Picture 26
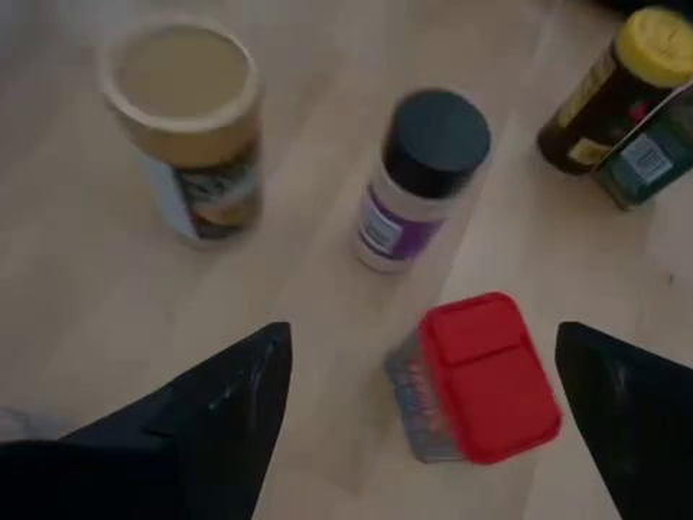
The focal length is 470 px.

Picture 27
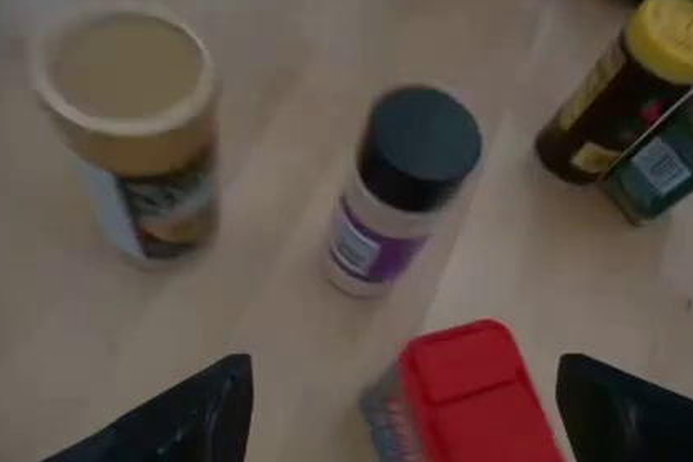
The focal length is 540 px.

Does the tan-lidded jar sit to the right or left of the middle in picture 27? left
